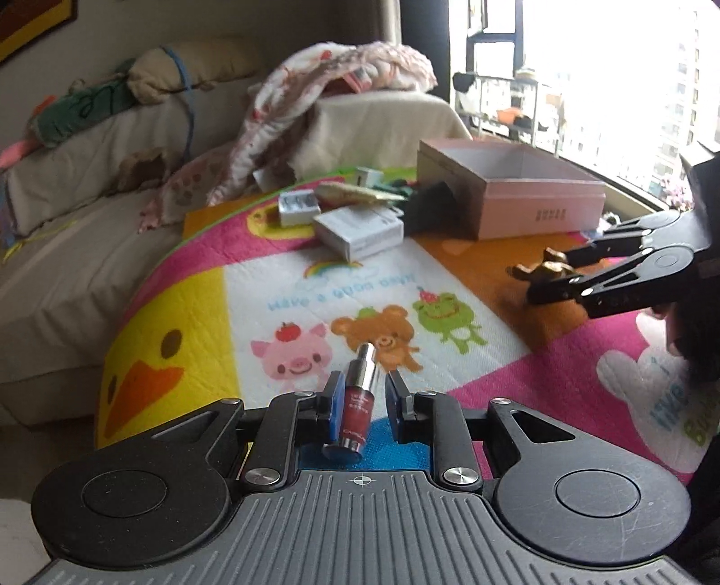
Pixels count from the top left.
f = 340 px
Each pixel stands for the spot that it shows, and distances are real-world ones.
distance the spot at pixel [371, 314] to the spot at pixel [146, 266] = 18.7 inches
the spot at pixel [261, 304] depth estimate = 10.3 inches
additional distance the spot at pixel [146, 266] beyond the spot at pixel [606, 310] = 13.6 inches
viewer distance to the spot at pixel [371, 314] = 10.0 inches
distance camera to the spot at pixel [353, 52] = 18.8 inches
